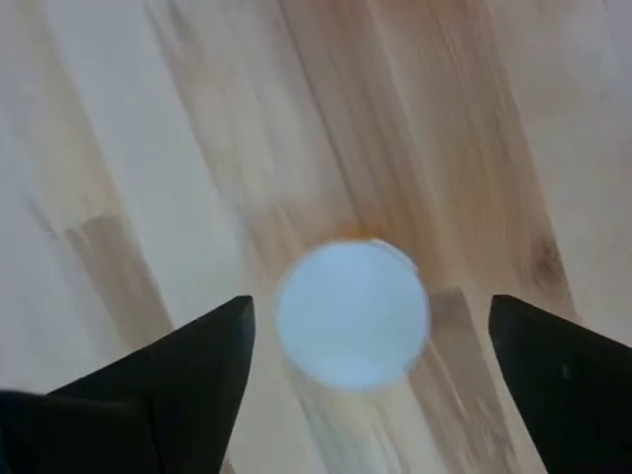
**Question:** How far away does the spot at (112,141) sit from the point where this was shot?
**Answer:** Roughly 19.5 cm from the viewpoint.

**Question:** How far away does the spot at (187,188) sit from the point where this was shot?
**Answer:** Roughly 19.4 cm from the viewpoint.

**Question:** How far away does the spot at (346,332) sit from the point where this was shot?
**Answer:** Roughly 12.5 cm from the viewpoint.

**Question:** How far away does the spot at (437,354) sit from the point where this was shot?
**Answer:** Roughly 19.0 cm from the viewpoint.

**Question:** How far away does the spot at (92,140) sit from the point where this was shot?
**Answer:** Roughly 19.6 cm from the viewpoint.

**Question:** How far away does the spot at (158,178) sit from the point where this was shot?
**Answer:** Roughly 19.5 cm from the viewpoint.

